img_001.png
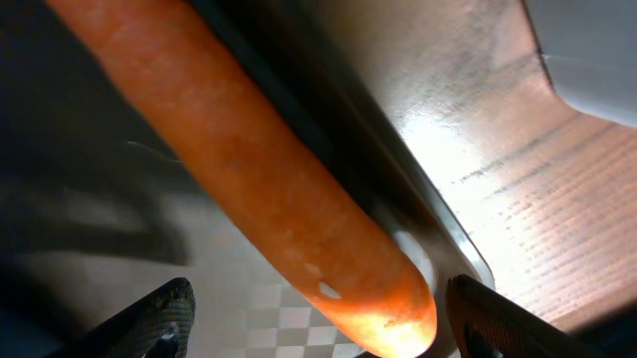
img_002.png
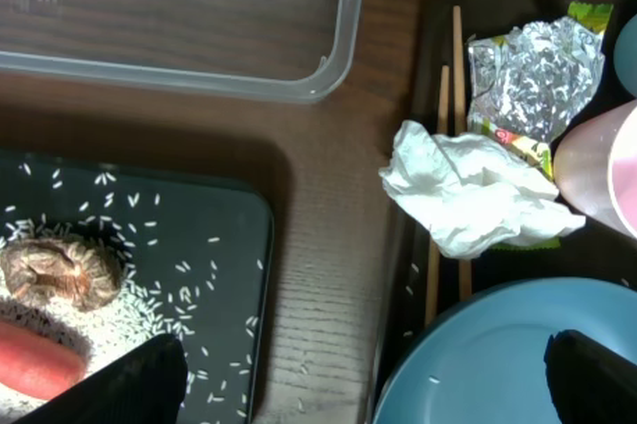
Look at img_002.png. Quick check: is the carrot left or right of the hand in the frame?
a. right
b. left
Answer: b
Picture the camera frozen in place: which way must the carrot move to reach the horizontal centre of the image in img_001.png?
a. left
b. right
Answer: b
